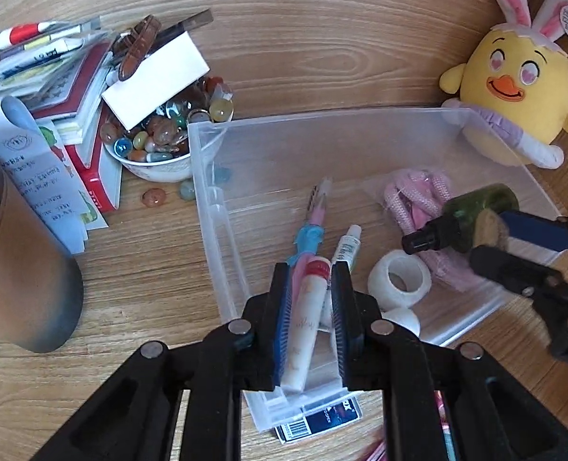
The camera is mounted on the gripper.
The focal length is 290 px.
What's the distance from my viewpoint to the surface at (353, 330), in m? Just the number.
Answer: 0.078
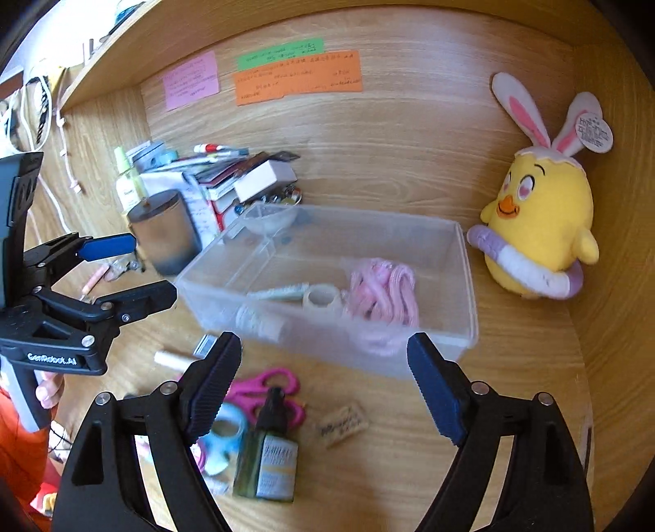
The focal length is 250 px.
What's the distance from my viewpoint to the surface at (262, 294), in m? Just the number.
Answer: 0.278
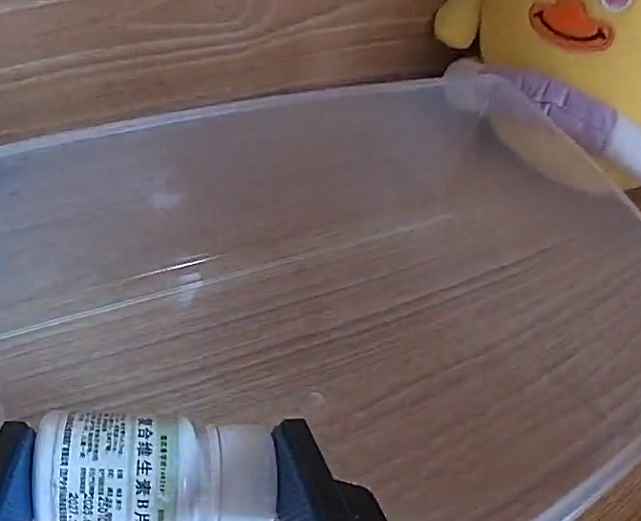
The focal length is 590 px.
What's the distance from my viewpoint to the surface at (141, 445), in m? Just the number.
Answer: 0.104
